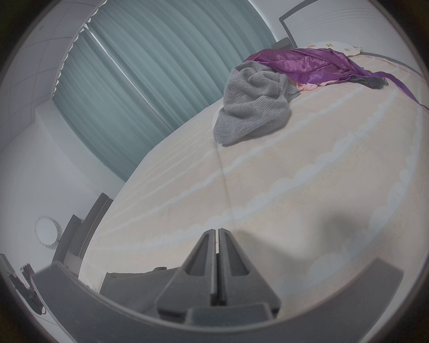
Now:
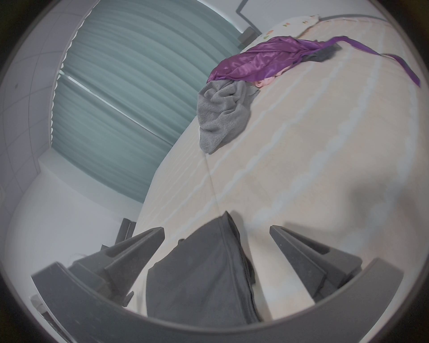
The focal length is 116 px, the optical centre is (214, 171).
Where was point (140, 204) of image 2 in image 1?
[122, 183]
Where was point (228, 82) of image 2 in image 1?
[270, 70]
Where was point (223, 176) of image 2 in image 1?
[250, 181]
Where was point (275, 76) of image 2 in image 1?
[319, 85]
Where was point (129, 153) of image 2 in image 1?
[126, 127]
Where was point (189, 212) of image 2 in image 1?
[178, 219]
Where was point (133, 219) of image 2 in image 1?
[111, 197]
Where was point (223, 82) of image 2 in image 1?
[265, 67]
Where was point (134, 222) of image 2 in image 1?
[111, 200]
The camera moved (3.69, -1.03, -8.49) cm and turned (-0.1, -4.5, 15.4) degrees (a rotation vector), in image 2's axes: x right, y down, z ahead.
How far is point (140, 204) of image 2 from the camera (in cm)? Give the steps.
In image 1: (122, 183)
Lens distortion: too large to triangulate
Estimated depth ≈ 219.3 cm
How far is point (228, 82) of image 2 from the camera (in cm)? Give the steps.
In image 1: (270, 70)
Lens distortion: too large to triangulate
Estimated depth ≈ 26.9 cm
